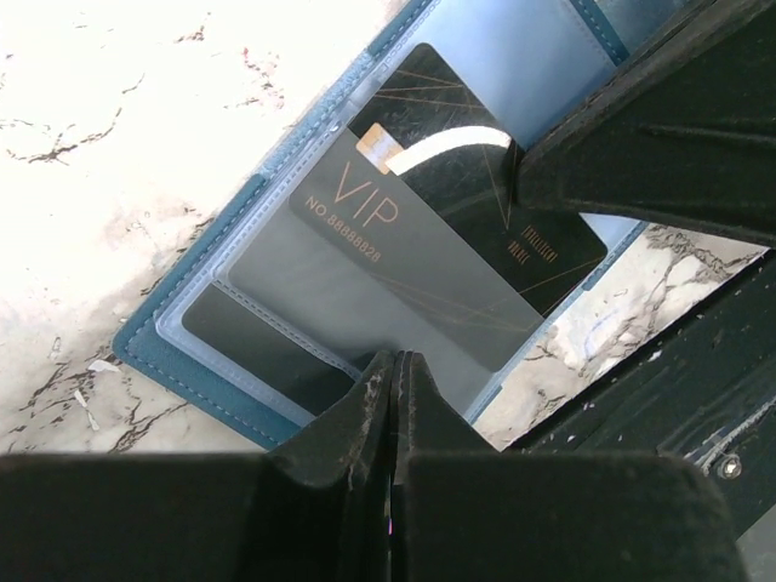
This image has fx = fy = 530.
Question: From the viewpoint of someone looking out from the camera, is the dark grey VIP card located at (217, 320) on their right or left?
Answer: left

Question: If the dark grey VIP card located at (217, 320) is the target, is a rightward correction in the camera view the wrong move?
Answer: yes

